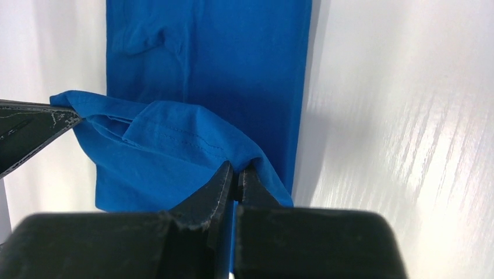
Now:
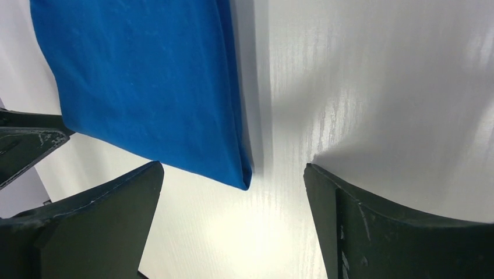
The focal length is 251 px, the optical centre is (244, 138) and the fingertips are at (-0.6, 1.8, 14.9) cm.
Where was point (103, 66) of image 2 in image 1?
[157, 174]
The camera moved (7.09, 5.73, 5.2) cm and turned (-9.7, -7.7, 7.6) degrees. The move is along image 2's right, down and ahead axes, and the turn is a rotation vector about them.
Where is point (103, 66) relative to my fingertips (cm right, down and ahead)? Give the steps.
In image 1: (157, 174)
Lens distortion: small
With the camera's turn undone = (157, 174) rotated by (9.7, 7.7, -7.6) degrees = (197, 139)
Parallax in x = 197 - 103 = 94 px
Pixels from centre = 197 - 244 = -47 px
Depth = (focal length * move right - pixels from centre * move ahead) / parallax = (251 * 7.09 - (-47) * 5.2) / 94 = (1779.59 - (-244.4)) / 94 = 2023.99 / 94 = 21.5 cm
Right of the camera = (x - centre x) * depth / focal length = (103 - 244) * 21.5 / 251 = -12.1 cm
Down from the camera = (y - centre y) * depth / focal length = (66 - 138) * 21.5 / 251 = -6.2 cm
From the fingertips = (right, down, depth) - fingertips = (-12.1, -6.2, 21.5) - (-0.6, 1.8, 14.9) = (-11.5, -8.0, 6.6) cm
If I closed now, would that point be between the fingertips? no
